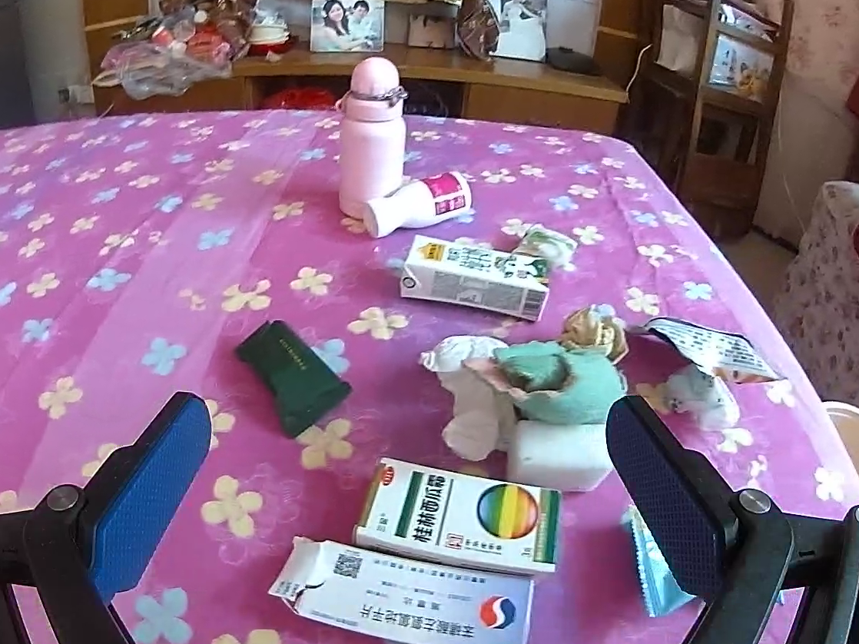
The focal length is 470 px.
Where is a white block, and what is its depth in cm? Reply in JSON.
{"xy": [562, 457], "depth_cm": 23.7}
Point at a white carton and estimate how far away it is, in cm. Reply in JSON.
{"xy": [412, 602], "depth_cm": 18.6}
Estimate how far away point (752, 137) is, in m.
1.304
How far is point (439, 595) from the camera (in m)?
0.189
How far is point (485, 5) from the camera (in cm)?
137.5
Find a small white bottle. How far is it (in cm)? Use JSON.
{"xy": [429, 200], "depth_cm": 47.1}
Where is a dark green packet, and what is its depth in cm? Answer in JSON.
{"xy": [306, 387], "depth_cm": 28.9}
